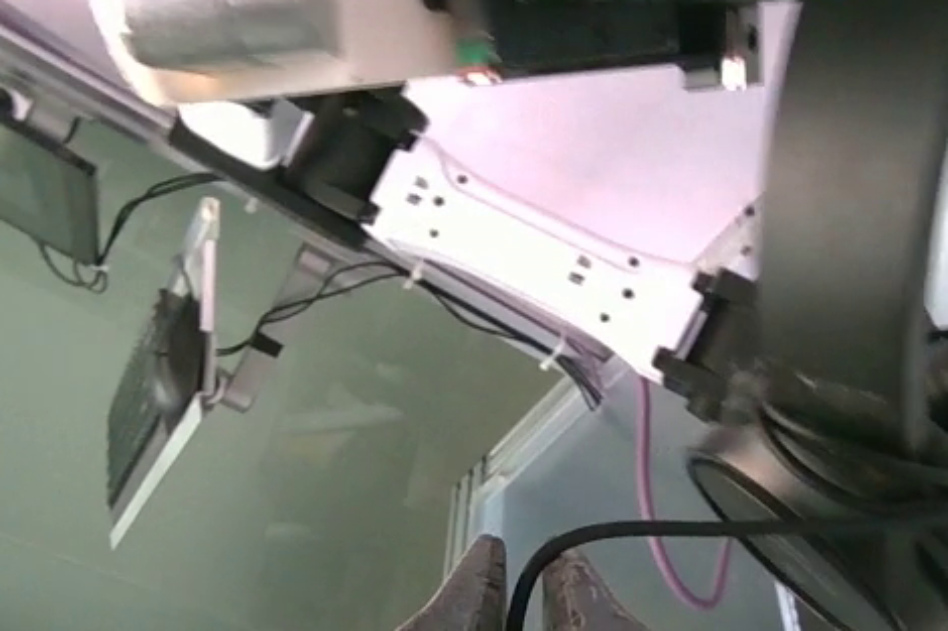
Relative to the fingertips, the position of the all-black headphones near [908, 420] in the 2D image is higher.
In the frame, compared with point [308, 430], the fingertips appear lower.
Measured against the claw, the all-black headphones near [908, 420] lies right.
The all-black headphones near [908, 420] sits 13 centimetres from the camera.
